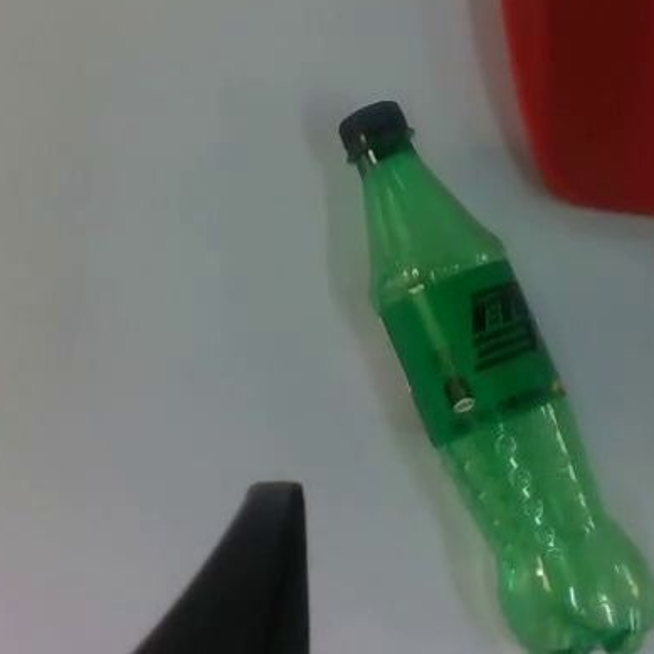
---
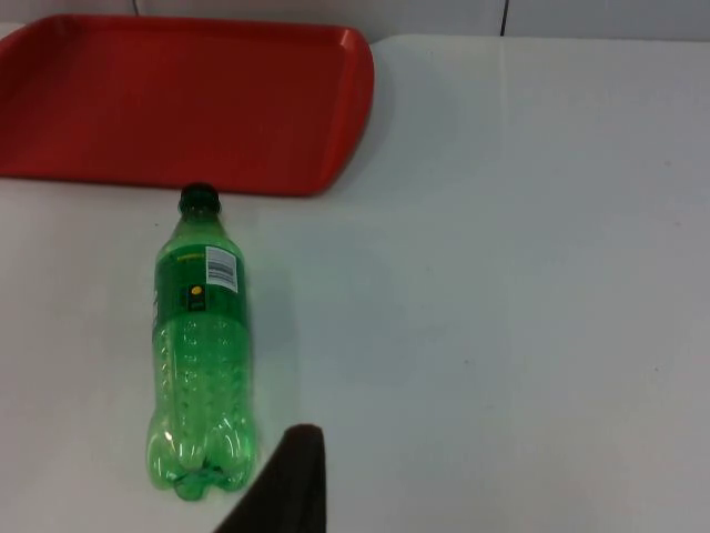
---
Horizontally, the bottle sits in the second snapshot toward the left.
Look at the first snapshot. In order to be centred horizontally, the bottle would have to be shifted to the left.
